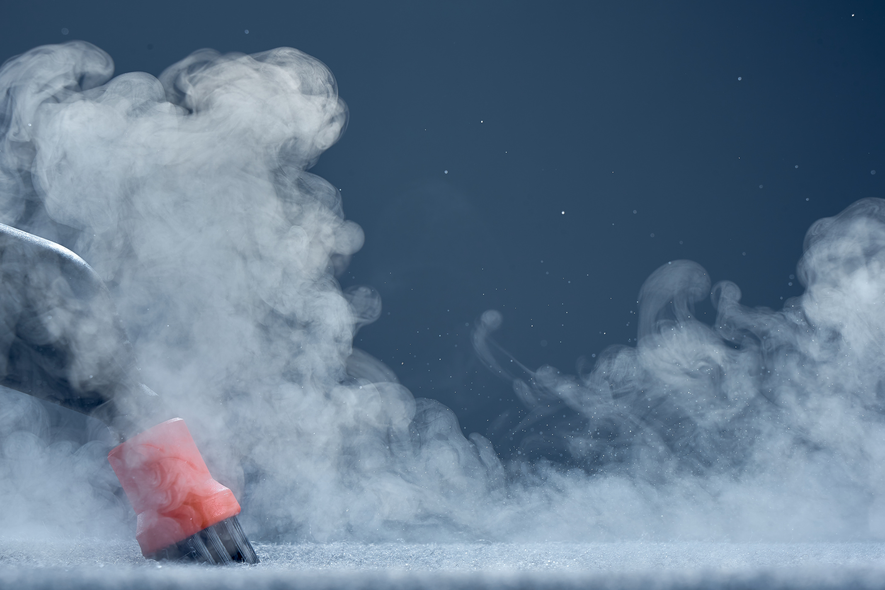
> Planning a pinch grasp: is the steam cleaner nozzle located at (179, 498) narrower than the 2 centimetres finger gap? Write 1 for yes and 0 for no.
0
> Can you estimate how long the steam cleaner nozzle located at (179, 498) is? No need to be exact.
approx. 6 centimetres
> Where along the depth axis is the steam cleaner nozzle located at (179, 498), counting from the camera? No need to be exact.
approx. 27 centimetres
